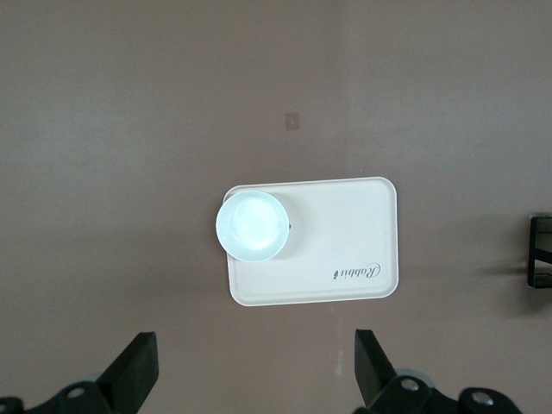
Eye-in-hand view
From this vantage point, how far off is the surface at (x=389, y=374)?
115 mm.

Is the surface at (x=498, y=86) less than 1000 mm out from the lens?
Yes.

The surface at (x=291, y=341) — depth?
622 mm.

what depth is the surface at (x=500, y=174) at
593 mm.

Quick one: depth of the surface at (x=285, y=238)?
561 mm.

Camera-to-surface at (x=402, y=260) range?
609 mm.

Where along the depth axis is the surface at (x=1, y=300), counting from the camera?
612 mm.

